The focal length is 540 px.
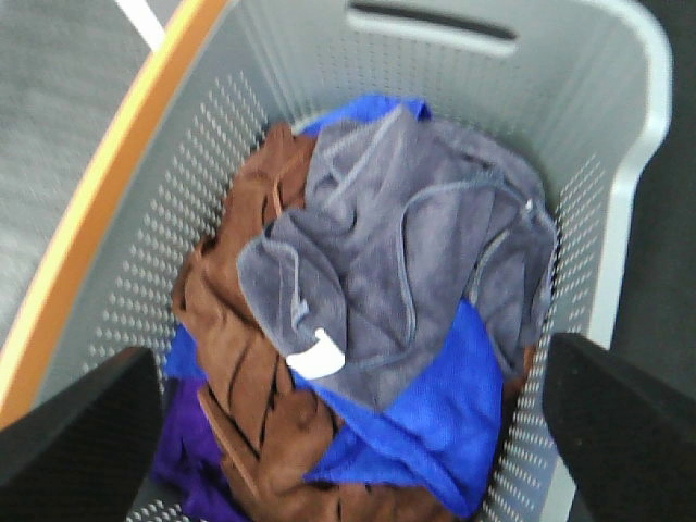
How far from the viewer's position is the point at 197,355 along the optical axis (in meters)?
0.382

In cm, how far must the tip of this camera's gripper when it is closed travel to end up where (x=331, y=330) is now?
19.6

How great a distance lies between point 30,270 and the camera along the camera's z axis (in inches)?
52.97

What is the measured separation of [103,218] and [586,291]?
26.1 centimetres

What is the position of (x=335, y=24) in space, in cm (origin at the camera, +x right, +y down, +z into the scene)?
(-0.7, -14.7, 37.3)

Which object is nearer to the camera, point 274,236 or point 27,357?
point 27,357

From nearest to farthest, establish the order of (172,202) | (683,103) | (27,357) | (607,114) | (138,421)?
(138,421) → (27,357) → (607,114) → (172,202) → (683,103)

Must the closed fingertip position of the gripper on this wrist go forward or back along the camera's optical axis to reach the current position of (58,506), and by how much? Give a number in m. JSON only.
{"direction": "back", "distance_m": 0.040}

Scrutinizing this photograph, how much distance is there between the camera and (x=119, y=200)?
29.8 cm

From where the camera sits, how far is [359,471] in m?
0.333

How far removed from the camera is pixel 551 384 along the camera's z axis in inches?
4.62

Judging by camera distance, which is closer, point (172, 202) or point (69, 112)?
point (172, 202)

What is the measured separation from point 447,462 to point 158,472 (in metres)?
0.200

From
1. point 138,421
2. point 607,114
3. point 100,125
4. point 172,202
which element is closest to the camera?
point 138,421

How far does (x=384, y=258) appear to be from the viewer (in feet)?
1.177

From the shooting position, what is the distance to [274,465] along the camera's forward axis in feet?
1.114

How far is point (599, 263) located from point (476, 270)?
112 mm

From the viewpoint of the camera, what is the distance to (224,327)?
365 mm

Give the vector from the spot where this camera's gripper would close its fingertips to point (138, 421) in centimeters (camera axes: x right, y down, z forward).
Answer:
(-4.2, 0.5, -1.2)

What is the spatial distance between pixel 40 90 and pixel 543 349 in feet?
5.237

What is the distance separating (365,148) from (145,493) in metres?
0.280

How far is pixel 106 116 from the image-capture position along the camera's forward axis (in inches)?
57.65

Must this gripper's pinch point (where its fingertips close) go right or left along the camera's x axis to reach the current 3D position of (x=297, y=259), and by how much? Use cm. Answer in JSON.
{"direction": "left", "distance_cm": 2.8}

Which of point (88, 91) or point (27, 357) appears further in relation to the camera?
point (88, 91)

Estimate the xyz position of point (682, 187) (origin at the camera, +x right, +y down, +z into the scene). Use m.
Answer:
(0.273, -0.040, 0.440)

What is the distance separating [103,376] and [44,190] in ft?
4.971

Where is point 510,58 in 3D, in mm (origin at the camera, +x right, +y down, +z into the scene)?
(108, -117, 354)
